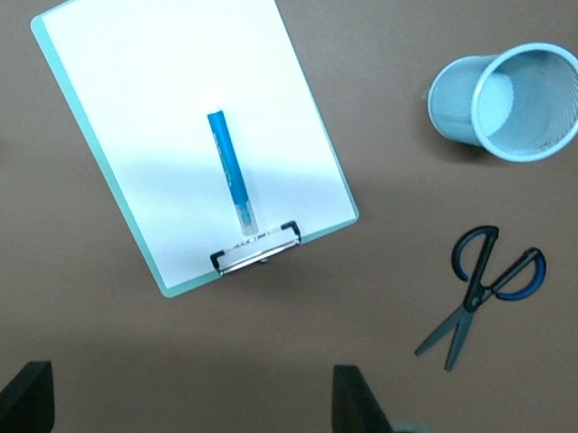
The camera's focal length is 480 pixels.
The Euclidean distance from the gripper fingertips to the blue marker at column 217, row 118 is 32.3 cm.
Relative to where the gripper currently aims, the clipboard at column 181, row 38 lies 3.2 cm to the left and 18.2 cm up.
